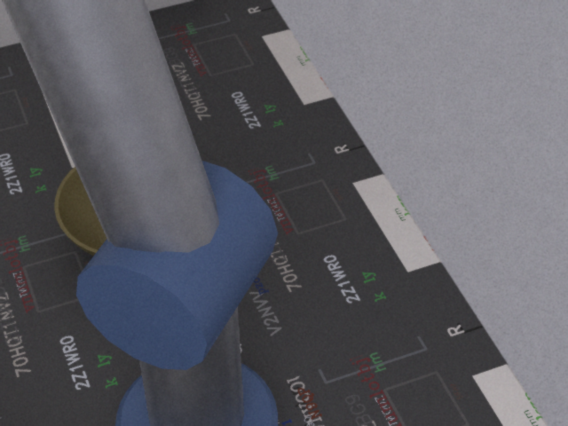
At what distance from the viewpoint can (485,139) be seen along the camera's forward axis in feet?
7.932

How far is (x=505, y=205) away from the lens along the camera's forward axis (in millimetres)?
2291

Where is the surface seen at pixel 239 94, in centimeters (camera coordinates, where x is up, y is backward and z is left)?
(10.6, -108.0, 4.0)

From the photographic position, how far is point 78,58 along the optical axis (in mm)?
564

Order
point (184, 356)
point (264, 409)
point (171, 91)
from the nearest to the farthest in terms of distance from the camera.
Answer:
1. point (171, 91)
2. point (184, 356)
3. point (264, 409)

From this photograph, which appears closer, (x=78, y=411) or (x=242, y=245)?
(x=242, y=245)

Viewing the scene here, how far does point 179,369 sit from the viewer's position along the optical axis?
68.2 centimetres

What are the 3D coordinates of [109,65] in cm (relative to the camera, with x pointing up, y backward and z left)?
(7.0, -57.0, 8.3)

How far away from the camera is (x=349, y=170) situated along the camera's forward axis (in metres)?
1.011

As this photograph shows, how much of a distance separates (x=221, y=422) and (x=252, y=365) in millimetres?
114

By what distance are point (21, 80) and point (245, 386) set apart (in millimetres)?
425

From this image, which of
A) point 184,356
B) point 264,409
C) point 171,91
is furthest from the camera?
point 264,409

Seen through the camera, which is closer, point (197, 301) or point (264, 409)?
point (197, 301)

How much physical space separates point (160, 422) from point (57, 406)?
0.390 ft

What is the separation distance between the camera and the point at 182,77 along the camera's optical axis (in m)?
1.097

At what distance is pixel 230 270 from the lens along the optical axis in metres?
0.663

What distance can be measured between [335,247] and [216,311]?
309 mm

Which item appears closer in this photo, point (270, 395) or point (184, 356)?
point (184, 356)

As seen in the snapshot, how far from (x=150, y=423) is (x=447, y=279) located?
271 millimetres

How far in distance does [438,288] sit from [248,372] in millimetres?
179

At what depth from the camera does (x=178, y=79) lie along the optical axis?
1.096 m

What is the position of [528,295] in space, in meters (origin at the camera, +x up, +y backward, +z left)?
(-0.147, -2.137, -0.434)

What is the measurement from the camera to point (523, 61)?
8.483 ft
